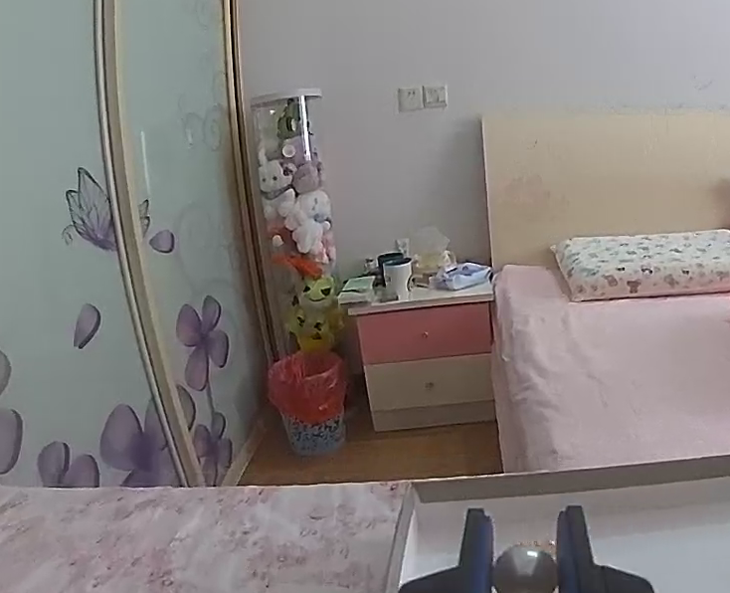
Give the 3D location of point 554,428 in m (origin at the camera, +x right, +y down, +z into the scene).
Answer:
(0.339, 0.237, 1.046)

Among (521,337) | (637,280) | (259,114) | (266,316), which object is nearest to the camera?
(521,337)

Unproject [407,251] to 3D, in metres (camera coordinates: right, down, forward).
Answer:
(0.153, -0.166, 2.251)

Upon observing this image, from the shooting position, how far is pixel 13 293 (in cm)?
105.4

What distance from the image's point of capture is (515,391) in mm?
1320

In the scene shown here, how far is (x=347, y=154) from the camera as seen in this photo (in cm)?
222.2

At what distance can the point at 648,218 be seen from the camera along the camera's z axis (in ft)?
6.592

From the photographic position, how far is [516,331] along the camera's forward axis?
157.4 centimetres

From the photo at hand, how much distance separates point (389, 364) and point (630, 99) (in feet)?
4.212

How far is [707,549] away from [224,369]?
1.809 meters

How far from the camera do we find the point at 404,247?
225.3 centimetres

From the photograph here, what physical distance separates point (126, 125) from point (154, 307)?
1.541 ft

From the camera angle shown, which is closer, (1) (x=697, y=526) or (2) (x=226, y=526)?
(1) (x=697, y=526)

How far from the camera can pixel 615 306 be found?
1609mm

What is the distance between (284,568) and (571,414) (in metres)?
0.871

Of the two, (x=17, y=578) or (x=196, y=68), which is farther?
(x=196, y=68)

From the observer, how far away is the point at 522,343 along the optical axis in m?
1.491
